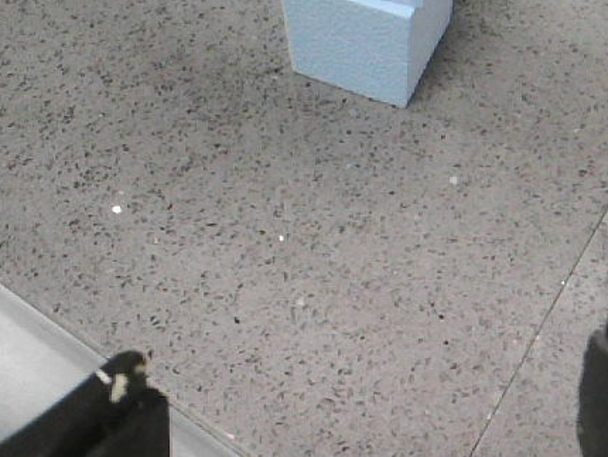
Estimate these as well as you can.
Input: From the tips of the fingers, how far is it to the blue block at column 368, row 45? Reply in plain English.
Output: I estimate 209 mm.
